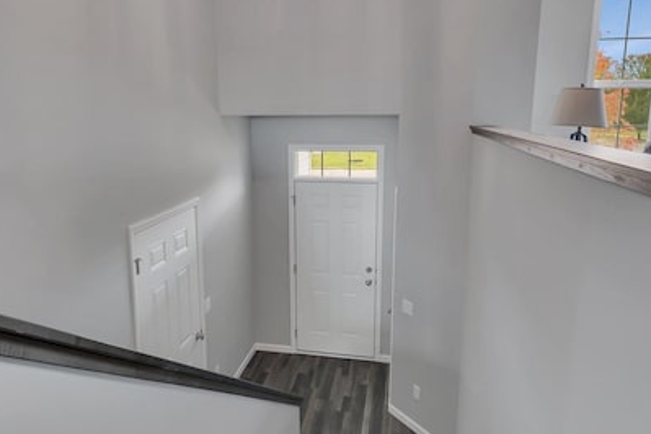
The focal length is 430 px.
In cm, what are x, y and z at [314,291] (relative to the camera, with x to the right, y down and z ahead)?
(-15, 86, 511)

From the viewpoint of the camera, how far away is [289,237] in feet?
16.5

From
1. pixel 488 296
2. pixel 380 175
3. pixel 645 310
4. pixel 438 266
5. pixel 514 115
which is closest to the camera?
pixel 645 310

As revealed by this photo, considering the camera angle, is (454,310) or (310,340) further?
(310,340)

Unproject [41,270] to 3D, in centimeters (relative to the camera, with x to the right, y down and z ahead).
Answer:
(-134, 25, 198)

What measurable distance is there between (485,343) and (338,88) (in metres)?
2.44

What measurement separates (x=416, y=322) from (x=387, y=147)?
1.80 metres

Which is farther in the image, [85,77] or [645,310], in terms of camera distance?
[85,77]

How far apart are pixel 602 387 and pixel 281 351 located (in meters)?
4.50

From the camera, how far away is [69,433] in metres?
0.86

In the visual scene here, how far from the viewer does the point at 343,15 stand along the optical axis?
3.74 metres

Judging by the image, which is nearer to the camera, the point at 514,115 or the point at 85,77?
the point at 85,77

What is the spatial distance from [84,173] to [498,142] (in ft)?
7.28

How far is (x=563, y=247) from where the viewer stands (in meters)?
1.42

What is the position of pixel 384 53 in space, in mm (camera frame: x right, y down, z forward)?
(509, -1454, 3757)

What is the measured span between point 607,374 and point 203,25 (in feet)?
12.1

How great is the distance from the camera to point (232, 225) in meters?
4.48

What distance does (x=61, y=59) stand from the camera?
2.04 metres

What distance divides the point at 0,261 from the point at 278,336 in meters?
3.84

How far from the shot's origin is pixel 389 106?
3.86m

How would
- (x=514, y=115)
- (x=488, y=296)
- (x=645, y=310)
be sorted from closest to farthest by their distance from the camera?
(x=645, y=310), (x=488, y=296), (x=514, y=115)

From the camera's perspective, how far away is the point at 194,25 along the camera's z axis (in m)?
3.47

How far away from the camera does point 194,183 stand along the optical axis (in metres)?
3.57
